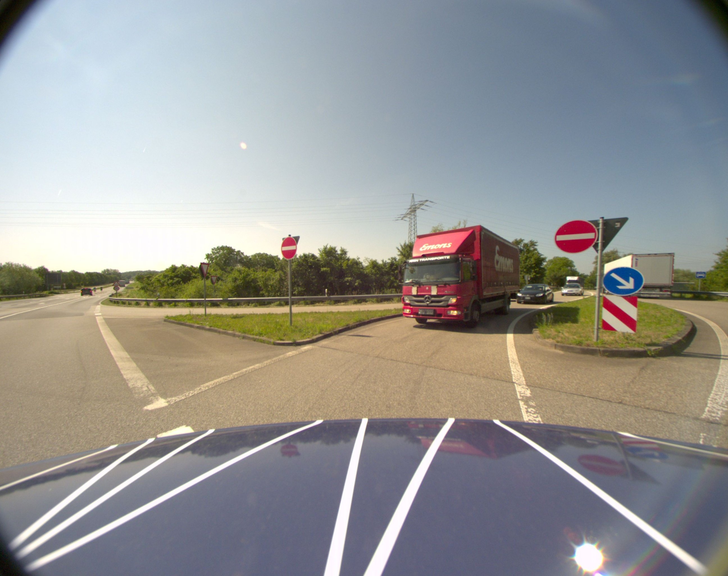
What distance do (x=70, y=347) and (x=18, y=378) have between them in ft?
10.6

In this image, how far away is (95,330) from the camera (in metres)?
10.5

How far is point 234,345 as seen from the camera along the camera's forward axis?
24.1ft

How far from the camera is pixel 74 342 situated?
8.16m

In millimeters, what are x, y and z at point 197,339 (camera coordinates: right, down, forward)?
(-5518, 1588, 8379)

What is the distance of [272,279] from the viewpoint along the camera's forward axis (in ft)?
88.9

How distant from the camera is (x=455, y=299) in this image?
818cm

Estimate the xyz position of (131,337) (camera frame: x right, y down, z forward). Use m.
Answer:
(-8.08, 1.61, 8.84)

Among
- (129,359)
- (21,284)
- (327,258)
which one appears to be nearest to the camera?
(129,359)

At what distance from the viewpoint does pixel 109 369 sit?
540cm

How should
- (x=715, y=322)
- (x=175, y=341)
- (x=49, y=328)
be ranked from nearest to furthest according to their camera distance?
1. (x=175, y=341)
2. (x=715, y=322)
3. (x=49, y=328)

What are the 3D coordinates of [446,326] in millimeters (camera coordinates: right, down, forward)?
(3257, 1429, 10210)

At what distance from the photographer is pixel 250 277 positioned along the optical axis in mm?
28323

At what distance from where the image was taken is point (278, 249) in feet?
27.6

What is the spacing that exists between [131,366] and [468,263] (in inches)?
375

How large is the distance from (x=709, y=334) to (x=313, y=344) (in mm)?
11624

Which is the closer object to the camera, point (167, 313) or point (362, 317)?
point (362, 317)

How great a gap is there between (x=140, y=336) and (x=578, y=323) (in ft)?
51.5

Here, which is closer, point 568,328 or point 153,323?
point 568,328

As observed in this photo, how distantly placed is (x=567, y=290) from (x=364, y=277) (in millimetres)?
22927

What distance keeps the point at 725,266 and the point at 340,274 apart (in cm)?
3919

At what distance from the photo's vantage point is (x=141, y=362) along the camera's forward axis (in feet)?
19.2

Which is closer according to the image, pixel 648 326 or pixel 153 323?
pixel 648 326
